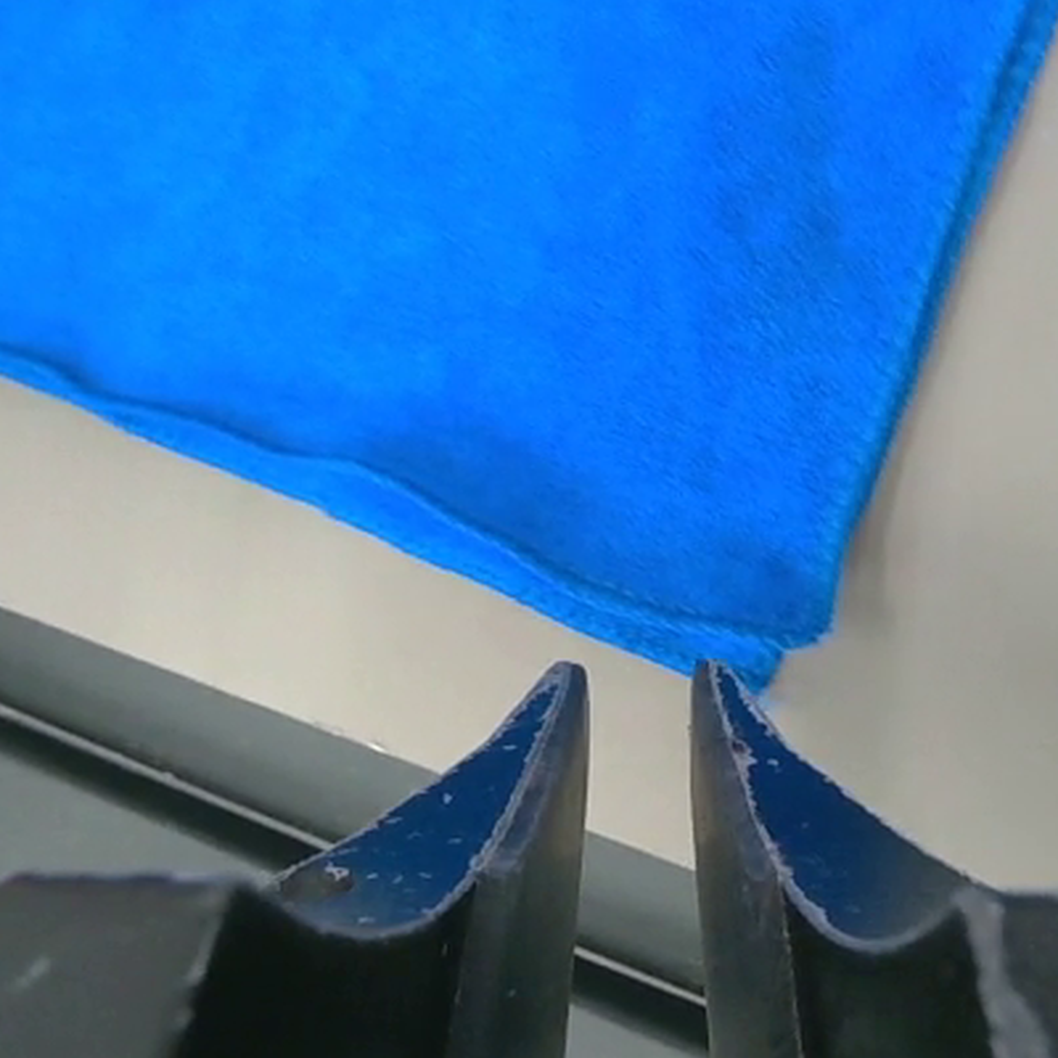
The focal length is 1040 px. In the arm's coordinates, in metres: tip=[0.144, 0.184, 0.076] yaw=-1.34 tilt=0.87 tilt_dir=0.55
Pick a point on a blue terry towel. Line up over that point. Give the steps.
Blue terry towel: at (525, 234)
Spot straight below the gripper: (756, 620)
Error right in the image ≈ -0.051 m
Error up in the image ≈ 0.080 m
Image right, in the arm's axes = (cos(yaw), sin(yaw)) = (cos(-1.34), sin(-1.34)) = (0.229, -0.973)
Image up, in the arm's axes = (-sin(yaw), cos(yaw)) = (0.973, 0.229)
Move = error right × image right + error up × image up = -0.051 × (0.229, -0.973) + 0.080 × (0.973, 0.229) = (0.066, 0.068) m
New position = tip + move = (0.144, 0.184) + (0.066, 0.068) = (0.210, 0.252) m
Length of the move = √(0.066² + 0.068²) = 0.095 m
Lined up already (within 0.02 m)? 0.095 ≥ 0.02, so no
